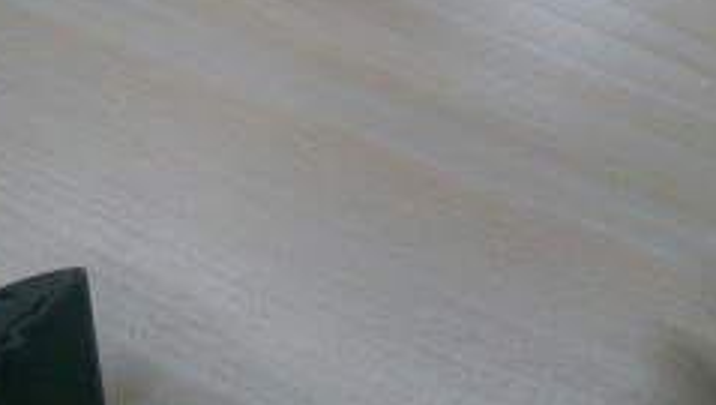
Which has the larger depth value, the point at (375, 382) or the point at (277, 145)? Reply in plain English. The point at (277, 145) is deeper.
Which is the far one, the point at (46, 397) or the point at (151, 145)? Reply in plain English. Looks like the point at (151, 145).
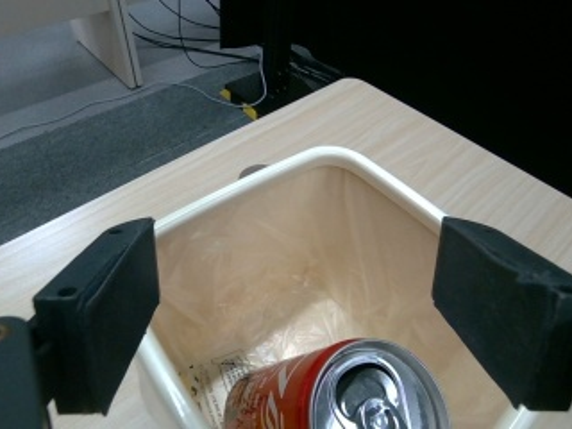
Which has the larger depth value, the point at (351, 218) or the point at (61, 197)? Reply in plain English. The point at (61, 197) is deeper.
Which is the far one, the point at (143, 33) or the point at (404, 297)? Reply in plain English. Looks like the point at (143, 33).
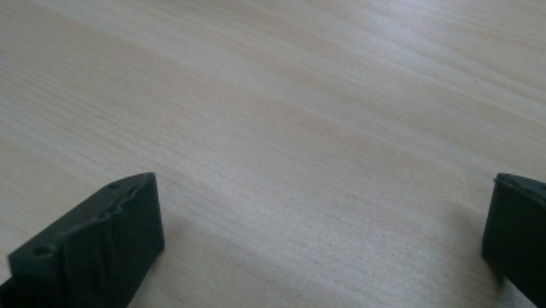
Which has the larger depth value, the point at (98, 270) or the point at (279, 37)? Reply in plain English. The point at (279, 37) is deeper.
